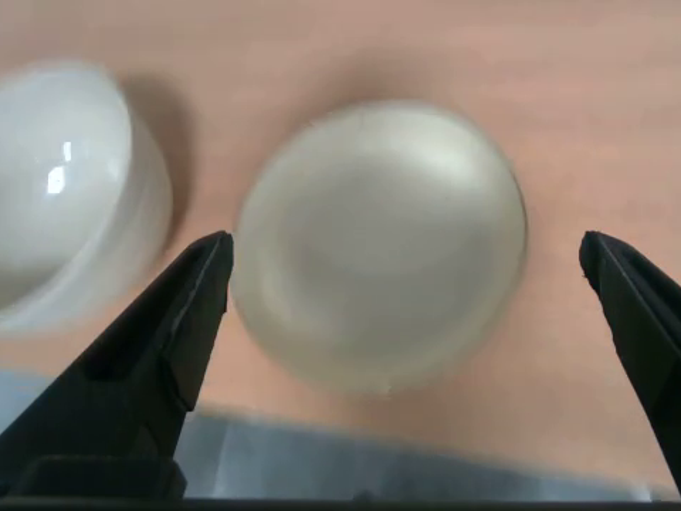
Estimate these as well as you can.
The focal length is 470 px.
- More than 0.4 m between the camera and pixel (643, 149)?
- no
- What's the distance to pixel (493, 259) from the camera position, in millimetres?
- about 233 mm
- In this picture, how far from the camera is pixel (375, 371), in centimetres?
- about 23.0 cm
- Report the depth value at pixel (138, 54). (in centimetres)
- about 41.5 cm
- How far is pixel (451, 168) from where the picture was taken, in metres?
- about 0.248 m
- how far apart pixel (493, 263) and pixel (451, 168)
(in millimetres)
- about 56 mm
